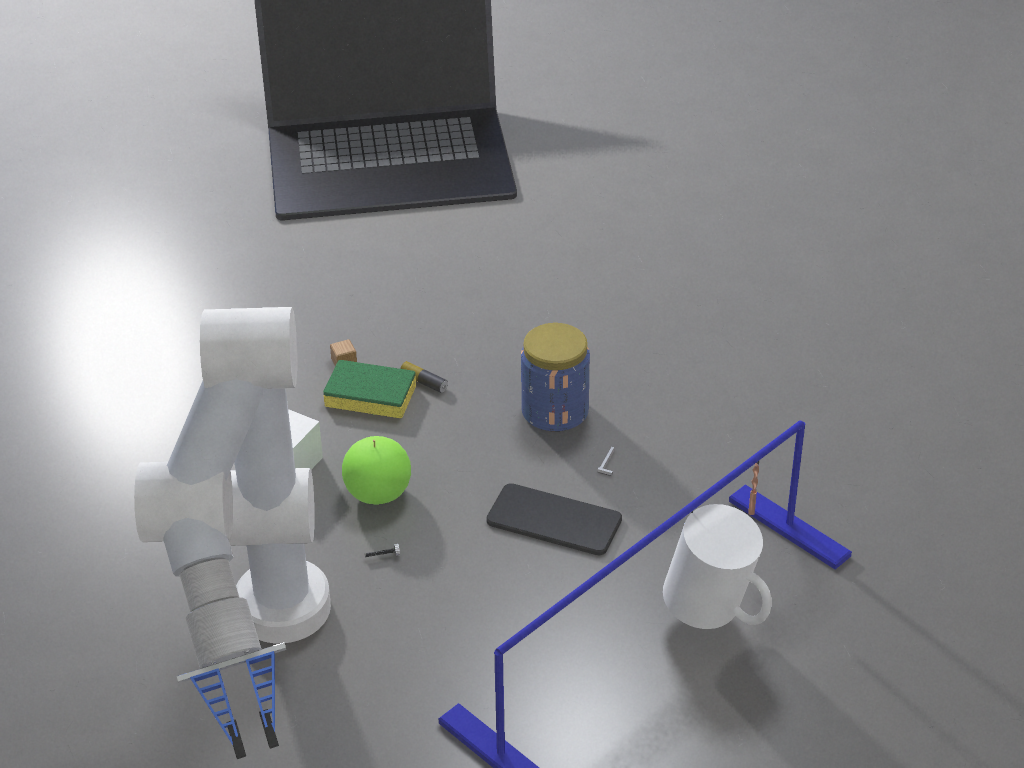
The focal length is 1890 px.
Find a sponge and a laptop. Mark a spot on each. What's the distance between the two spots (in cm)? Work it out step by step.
Sponge: at (369, 388), depth ≈ 239.1 cm
Laptop: at (381, 105), depth ≈ 288.6 cm
Gap across the image ≈ 43.1 cm
Depth gap = 288.6 - 239.1 = 49.5 cm
Straight-line distance = √(gap across the image² + depth gap²) = √(43.1² + 49.5²) = 65.6 cm
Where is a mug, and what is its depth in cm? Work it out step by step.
Pixel: (715, 568)
Opposite edges: (709, 505), (719, 626)
Size in pixels = √((719 - 709)² + (626 - 505)²) = 121 px
True size ≈ 13.6 cm
Depth = focal length × true size / size in pixels = 1890 × 13.6 / 121 = 212.4 cm
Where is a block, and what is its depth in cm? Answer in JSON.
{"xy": [343, 351], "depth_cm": 244.6}
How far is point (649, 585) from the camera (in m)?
2.163
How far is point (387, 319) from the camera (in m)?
2.538
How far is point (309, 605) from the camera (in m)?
2.099
